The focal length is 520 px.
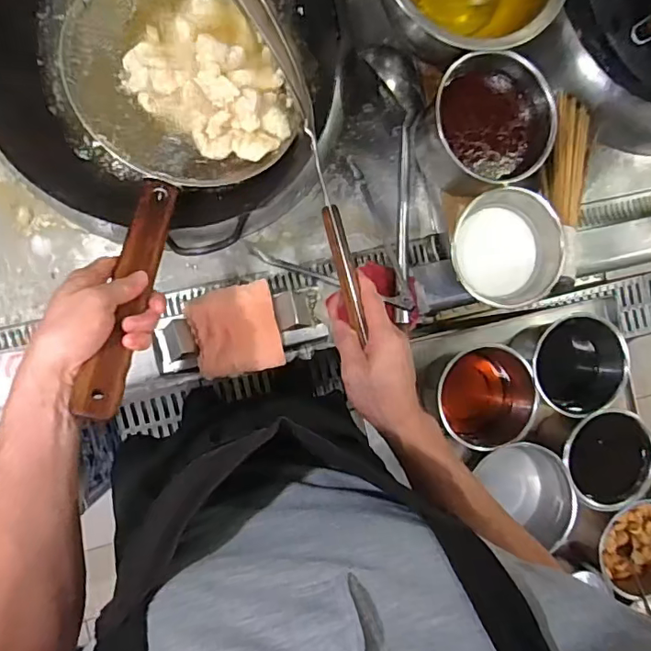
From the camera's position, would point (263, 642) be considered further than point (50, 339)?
No

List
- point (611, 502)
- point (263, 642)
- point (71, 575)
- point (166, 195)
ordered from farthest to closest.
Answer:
point (611, 502), point (166, 195), point (71, 575), point (263, 642)

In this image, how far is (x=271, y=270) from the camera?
2.761ft

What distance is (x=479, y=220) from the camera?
78.4cm

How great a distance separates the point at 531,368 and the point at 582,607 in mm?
522

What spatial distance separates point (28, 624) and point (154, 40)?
0.670 metres

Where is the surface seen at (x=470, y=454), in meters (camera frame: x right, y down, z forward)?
(0.217, 0.195, 0.755)

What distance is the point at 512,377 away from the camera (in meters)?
0.818

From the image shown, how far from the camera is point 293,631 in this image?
254mm

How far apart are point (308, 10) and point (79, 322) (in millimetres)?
519

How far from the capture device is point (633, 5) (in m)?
0.762

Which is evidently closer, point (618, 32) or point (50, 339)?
point (50, 339)

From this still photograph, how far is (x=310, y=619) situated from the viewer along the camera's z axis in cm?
25.7

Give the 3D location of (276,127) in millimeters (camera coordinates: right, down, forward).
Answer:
(-63, -256, 691)

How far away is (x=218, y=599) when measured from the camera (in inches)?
11.14

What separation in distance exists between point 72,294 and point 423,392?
21.49 inches

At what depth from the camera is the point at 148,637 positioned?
266mm

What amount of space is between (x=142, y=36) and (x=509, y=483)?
845mm

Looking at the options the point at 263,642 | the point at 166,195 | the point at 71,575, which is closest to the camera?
the point at 263,642

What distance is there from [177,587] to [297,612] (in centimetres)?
8.1

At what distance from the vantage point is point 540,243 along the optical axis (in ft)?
2.554

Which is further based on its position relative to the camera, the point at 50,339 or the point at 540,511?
the point at 540,511

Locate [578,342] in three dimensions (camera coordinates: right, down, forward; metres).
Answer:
(0.430, 0.030, 0.868)
